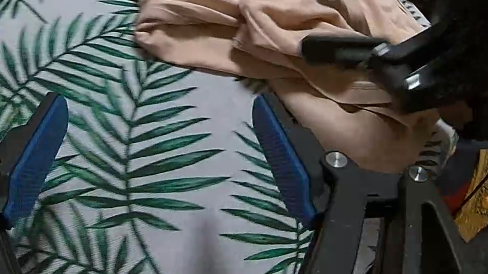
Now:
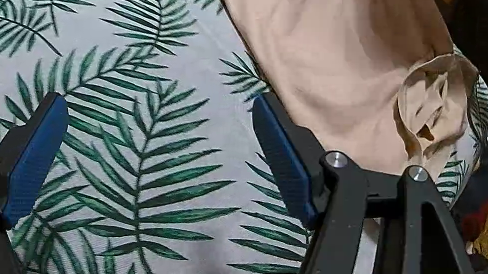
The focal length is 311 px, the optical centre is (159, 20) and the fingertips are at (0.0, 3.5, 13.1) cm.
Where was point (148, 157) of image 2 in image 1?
[137, 125]
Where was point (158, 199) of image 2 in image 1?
[149, 168]
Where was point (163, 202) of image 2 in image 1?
[154, 171]
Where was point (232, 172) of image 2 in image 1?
[221, 141]
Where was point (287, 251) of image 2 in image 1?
[276, 221]
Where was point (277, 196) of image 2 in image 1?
[264, 166]
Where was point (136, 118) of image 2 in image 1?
[124, 86]
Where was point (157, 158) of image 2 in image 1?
[146, 126]
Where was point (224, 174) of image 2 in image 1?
[213, 142]
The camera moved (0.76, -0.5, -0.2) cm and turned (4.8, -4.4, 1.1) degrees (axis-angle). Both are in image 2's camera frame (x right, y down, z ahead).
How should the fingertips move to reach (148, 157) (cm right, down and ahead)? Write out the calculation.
Same point in image 1: (137, 125)
Lens distortion: small
Without the rotation = (137, 125) rotated by (-4.8, 4.4, -1.1) degrees = (163, 155)
Parallax in x = 163 - 148 = 15 px
Pixels from centre = 163 - 159 = 4 px
Depth = (focal length * move right - pixels from centre * move ahead) / parallax = (311 * 0.76 - 4 * (-0.2)) / 15 = (236.36 - (-0.8)) / 15 = 237.16 / 15 = 15.8 cm
Right of the camera: about -0.6 cm
Down from the camera: about 7.5 cm
From the fingertips = (right, down, depth) - fingertips = (-0.6, 7.5, 15.8) - (0.0, 3.5, 13.1) = (-0.6, 4.0, 2.7) cm
Would the fingertips close on that exact spot? no
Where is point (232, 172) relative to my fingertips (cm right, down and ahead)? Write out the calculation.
Same point in image 1: (221, 141)
Lens distortion: too large to triangulate
Estimated depth: about 16.2 cm
Right of the camera: about 4.2 cm
Down from the camera: about 8.9 cm
From the fingertips = (right, down, depth) - fingertips = (4.2, 8.9, 16.2) - (0.0, 3.5, 13.1) = (4.2, 5.4, 3.1) cm
Would the fingertips close on that exact spot? no
